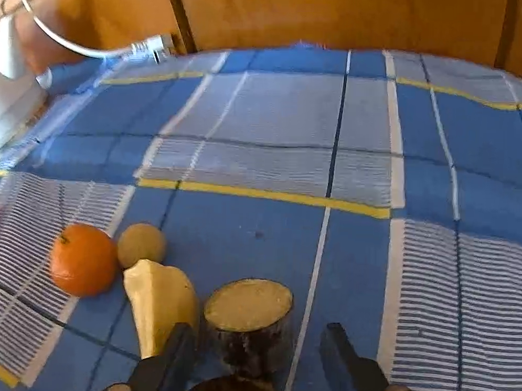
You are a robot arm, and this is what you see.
> If the image were wrongly displayed as its mirror image, which way would one look from the small yellow fruit near [142, 240] to find the cut stub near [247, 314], left or right?
Left
> Knock the cut stub into the small yellow fruit near [142, 240]: which way does the small yellow fruit near [142, 240] go on camera, left or right?
Left
> Cutting away the image from the top down, is the small yellow fruit near [142, 240] gone before the cut stub?
Yes
> If someone viewed this photo upside down, would the cut stub look higher than the small yellow fruit near [142, 240] to them?
Yes
